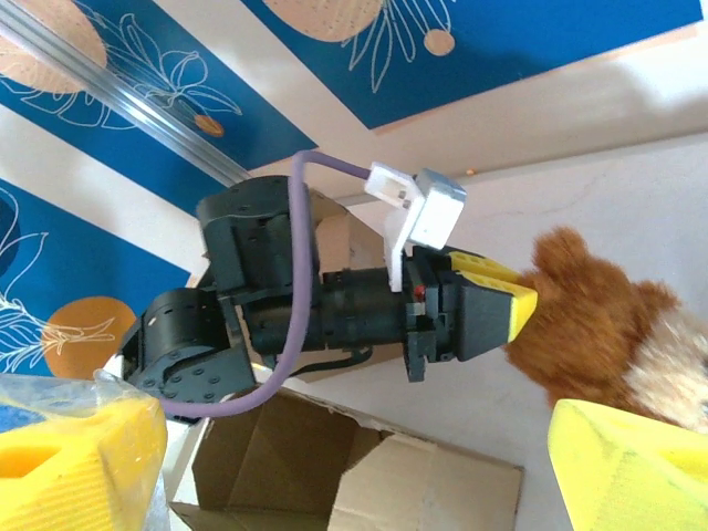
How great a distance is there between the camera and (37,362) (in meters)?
0.717

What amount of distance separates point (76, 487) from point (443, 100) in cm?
59.0

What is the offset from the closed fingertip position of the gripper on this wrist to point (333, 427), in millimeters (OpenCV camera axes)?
(-25, 174, 463)

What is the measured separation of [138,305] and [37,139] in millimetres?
330

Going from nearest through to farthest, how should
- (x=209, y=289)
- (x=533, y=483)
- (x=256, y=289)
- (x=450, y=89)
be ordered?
1. (x=256, y=289)
2. (x=209, y=289)
3. (x=533, y=483)
4. (x=450, y=89)

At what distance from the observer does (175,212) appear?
883 mm

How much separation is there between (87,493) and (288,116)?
2.341 feet

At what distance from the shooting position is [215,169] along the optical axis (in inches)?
36.68

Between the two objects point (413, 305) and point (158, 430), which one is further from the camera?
point (413, 305)

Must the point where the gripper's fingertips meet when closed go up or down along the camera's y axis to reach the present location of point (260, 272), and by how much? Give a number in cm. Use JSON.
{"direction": "up", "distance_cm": 2.9}

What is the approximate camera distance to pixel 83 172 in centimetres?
76.7

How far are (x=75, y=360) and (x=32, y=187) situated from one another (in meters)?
0.302

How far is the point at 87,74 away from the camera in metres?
0.753

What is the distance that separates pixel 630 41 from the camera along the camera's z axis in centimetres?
42.2

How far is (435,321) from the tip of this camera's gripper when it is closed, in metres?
0.197

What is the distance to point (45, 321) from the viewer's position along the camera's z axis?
28.59 inches

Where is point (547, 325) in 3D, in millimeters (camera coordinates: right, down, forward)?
(132, 41, 293)

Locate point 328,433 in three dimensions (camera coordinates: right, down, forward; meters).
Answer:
(-0.030, 0.212, 0.550)

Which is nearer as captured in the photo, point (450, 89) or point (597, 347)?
point (597, 347)

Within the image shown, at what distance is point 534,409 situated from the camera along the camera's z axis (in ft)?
1.480

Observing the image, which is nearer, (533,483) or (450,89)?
(533,483)

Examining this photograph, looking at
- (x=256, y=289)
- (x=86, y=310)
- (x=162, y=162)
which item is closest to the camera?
(x=256, y=289)

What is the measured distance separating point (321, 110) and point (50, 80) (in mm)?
476

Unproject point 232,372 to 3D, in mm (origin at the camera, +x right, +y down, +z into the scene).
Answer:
(-76, 68, 276)

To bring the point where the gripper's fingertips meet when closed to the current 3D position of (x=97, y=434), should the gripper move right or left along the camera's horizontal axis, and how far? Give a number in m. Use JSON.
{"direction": "left", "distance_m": 0.045}

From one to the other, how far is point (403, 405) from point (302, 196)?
1.283ft

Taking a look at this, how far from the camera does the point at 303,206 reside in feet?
0.826
